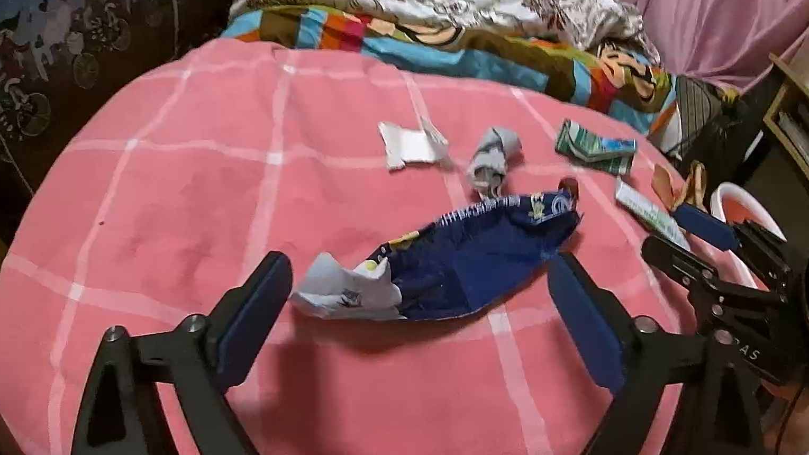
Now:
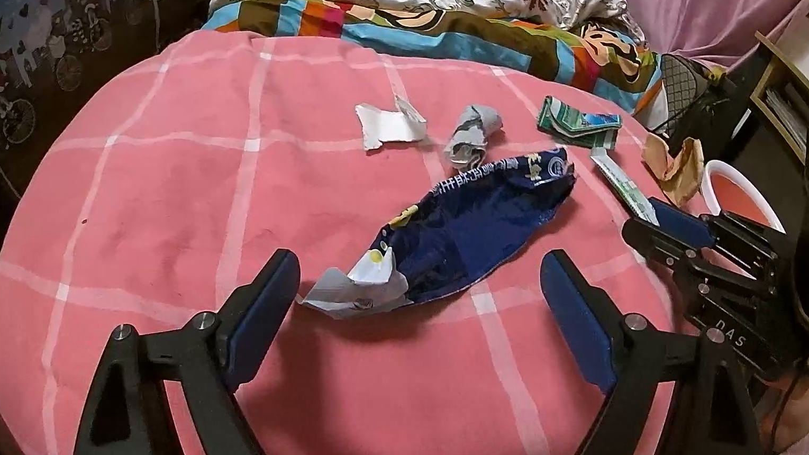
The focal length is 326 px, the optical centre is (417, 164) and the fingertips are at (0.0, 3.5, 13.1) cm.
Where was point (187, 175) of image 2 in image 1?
[207, 183]
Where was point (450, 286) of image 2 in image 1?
[461, 308]
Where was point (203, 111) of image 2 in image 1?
[226, 120]
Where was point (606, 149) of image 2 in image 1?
[621, 174]
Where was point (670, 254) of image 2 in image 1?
[687, 273]
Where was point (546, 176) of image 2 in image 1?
[549, 214]
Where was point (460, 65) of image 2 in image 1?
[480, 85]
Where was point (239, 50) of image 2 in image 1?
[262, 61]
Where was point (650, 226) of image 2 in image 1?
[669, 244]
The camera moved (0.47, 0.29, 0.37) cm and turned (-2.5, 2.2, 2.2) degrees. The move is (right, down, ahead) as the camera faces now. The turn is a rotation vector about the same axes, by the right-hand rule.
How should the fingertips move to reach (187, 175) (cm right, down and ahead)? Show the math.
Match in image 1: (207, 183)
Lens distortion: too large to triangulate
Depth by eye: about 14.2 cm
Right of the camera: about -12.3 cm
Down from the camera: about 0.6 cm
From the fingertips = (right, down, depth) - fingertips = (-12.3, 0.6, 14.2) - (0.0, 3.5, 13.1) = (-12.3, -2.9, 1.1) cm
Between the fingers? no
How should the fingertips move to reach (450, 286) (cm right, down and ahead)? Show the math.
Match in image 1: (461, 308)
Lens distortion: small
Without the rotation = (461, 308) rotated by (2.5, -2.2, -2.2) degrees = (453, 289)
Disparity in x = 453 - 450 = 3 px, too small to triangulate
Depth by eye: about 13.1 cm
Right of the camera: about 1.4 cm
Down from the camera: about 5.2 cm
From the fingertips = (right, down, depth) - fingertips = (1.4, 5.2, 13.1) - (0.0, 3.5, 13.1) = (1.4, 1.7, 0.0) cm
Between the fingers? maybe
